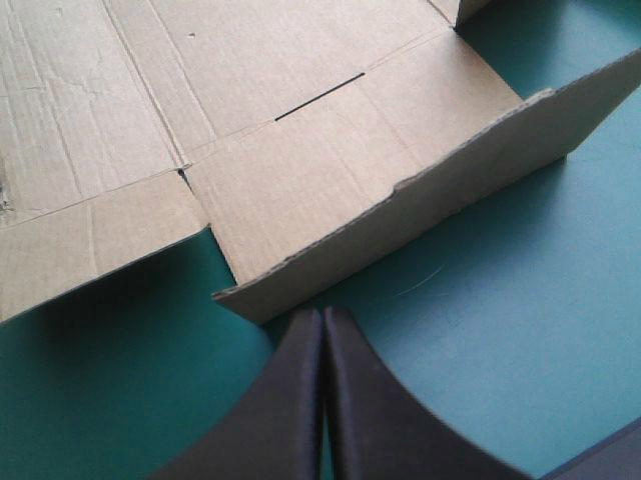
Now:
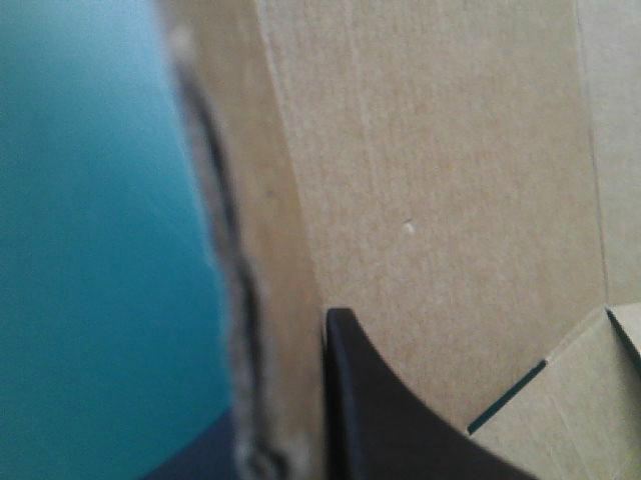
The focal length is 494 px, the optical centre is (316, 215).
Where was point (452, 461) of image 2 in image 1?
on the gripper
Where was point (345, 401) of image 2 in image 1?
on the gripper
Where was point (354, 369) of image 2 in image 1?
on the gripper
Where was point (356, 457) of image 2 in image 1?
on the gripper
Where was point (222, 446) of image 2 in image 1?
on the gripper
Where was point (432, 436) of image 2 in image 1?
on the gripper
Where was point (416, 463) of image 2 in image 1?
on the gripper
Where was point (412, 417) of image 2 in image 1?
on the gripper
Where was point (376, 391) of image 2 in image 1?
on the gripper
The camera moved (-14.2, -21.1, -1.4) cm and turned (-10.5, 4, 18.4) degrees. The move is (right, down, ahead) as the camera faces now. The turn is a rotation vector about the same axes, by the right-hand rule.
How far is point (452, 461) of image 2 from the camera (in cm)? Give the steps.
Match in image 1: it moves with the camera, so can't triangulate
Depth by eye ≈ 6.0 cm
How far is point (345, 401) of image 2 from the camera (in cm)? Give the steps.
Match in image 1: it moves with the camera, so can't triangulate
Depth by eye ≈ 7.8 cm
